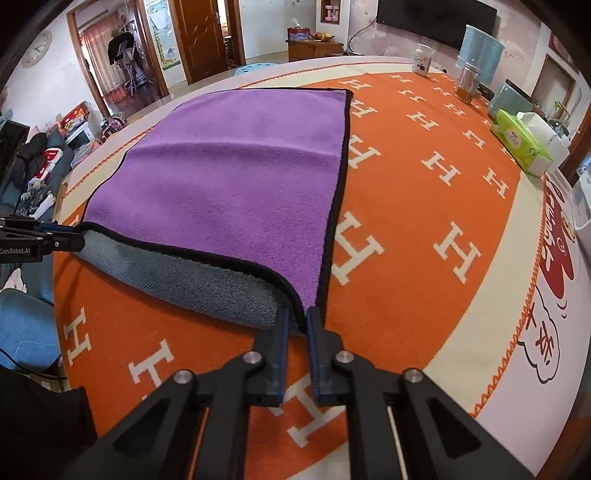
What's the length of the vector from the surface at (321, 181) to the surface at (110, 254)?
~20.6 cm.

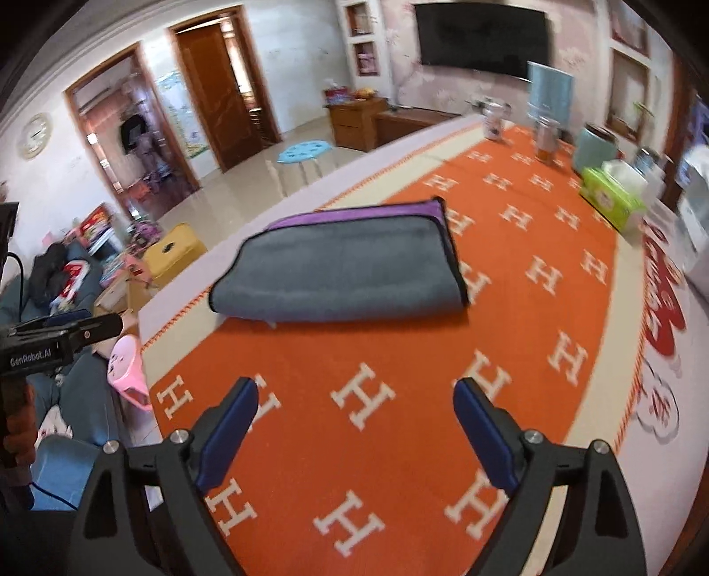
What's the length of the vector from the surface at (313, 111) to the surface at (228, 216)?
~227.1 cm.

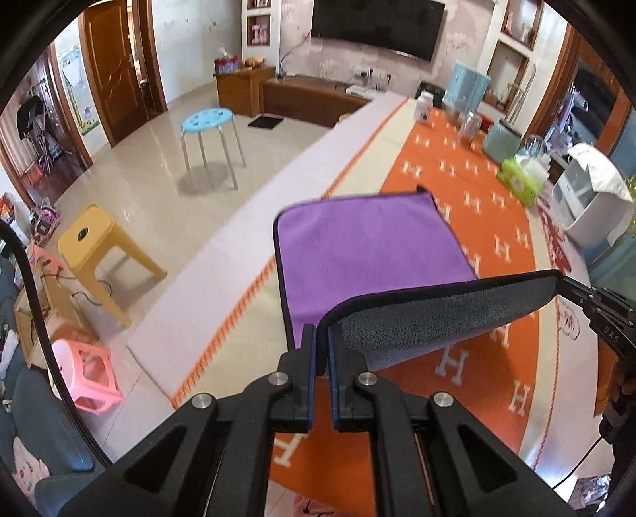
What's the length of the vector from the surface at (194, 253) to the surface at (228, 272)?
~104.0 cm.

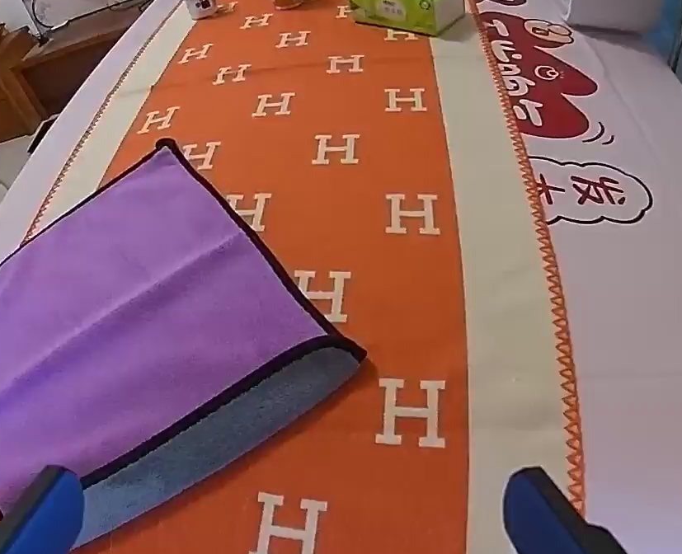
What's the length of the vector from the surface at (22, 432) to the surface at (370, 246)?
~31.9 cm.

